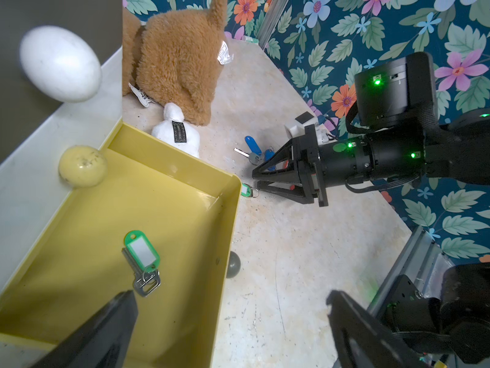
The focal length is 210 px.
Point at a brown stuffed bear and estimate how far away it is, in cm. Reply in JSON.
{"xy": [178, 67], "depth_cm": 30.0}
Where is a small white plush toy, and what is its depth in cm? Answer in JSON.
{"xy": [172, 131], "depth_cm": 28.9}
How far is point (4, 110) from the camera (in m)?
0.086
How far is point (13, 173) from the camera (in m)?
0.101
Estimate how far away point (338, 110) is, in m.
0.625
